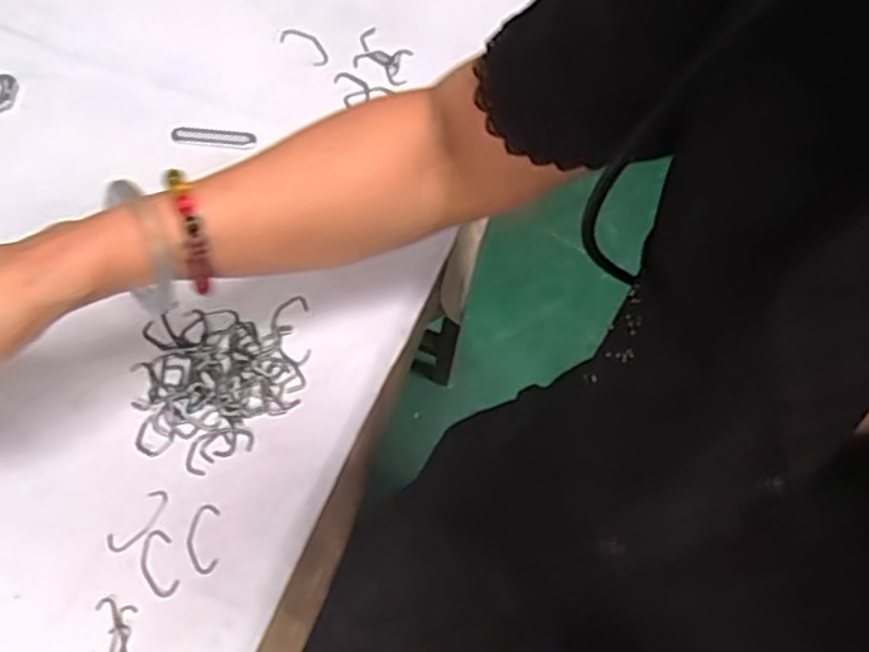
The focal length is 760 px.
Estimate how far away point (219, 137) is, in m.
0.524
